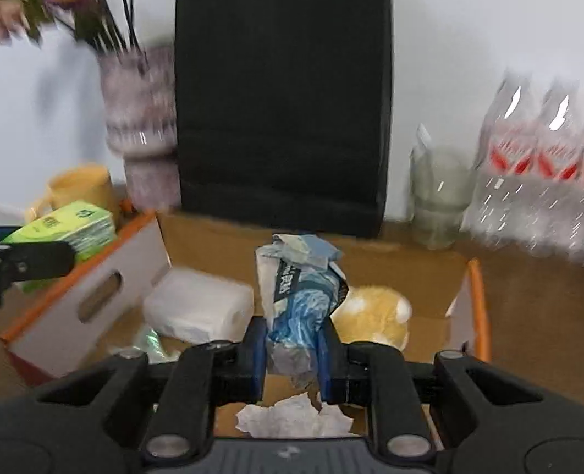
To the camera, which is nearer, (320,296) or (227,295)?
(320,296)

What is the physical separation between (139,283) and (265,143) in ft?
0.687

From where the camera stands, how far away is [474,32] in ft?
1.359

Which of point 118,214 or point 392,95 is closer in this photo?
point 392,95

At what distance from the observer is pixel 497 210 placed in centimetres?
46.9

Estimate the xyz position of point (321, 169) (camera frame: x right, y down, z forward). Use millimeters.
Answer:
(33, -74, 449)

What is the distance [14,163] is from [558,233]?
1.144 metres

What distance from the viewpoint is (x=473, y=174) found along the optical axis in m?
0.468

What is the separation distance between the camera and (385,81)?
381 mm

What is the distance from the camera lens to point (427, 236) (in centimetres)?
49.8

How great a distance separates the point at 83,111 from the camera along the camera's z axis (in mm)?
690

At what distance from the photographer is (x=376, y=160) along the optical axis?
0.418 meters

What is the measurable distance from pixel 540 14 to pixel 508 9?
0.042m

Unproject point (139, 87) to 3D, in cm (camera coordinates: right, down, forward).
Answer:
(-19.8, -19.4, 48.1)

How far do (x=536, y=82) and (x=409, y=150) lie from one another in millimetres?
195

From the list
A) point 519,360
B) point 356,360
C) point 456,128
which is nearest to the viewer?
point 356,360

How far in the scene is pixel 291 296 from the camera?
0.458 ft

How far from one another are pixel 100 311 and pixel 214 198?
21.7 cm

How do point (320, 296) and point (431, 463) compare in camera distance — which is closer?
point (431, 463)

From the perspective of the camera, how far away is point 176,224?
427mm

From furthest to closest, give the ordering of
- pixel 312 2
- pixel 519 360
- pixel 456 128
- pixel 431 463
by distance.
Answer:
pixel 456 128, pixel 312 2, pixel 519 360, pixel 431 463

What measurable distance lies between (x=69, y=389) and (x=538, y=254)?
54.5 centimetres

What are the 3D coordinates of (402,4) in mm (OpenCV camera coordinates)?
(136, -283, 429)
